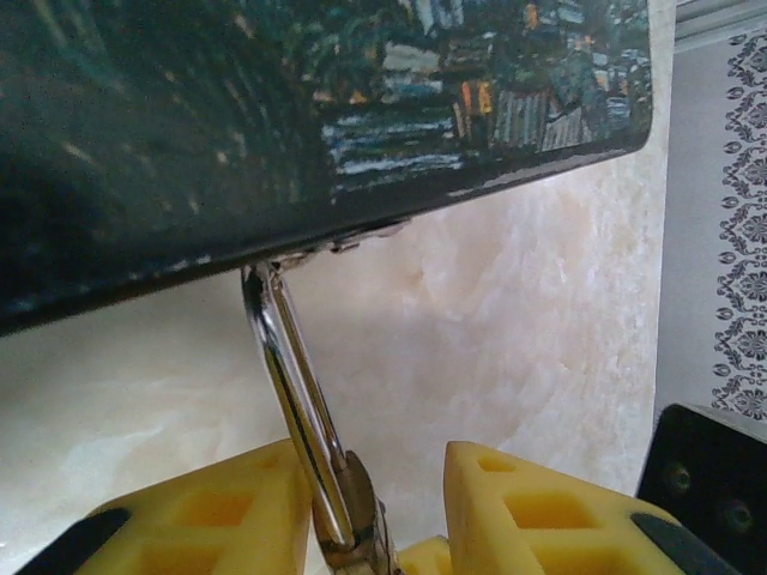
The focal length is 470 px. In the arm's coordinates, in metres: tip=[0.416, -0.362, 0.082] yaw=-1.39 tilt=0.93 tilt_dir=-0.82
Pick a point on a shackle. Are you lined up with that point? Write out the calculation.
Shackle: at (294, 383)
Going straight down, the gripper lands at: (218, 409)
Gap right in the picture ≈ -0.023 m (measured parallel to the ground, though from here the point appears right of the landing spot)
Gap up in the picture ≈ 0.019 m
Picture right, in the arm's axes = (cos(yaw), sin(yaw)) = (cos(-1.39), sin(-1.39)) = (0.180, -0.984)
Picture up, in the arm's axes = (-sin(yaw), cos(yaw)) = (0.984, 0.180)
Move = gap right × picture right + gap up × picture up = -0.023 × (0.180, -0.984) + 0.019 × (0.984, 0.180) = (0.015, 0.026) m
New position = tip + move = (0.416, -0.362) + (0.015, 0.026) = (0.431, -0.336) m
Length of the move = √(0.015² + 0.026²) = 0.030 m
Lined up (within 0.02 m)? 0.030 ≥ 0.02, so no
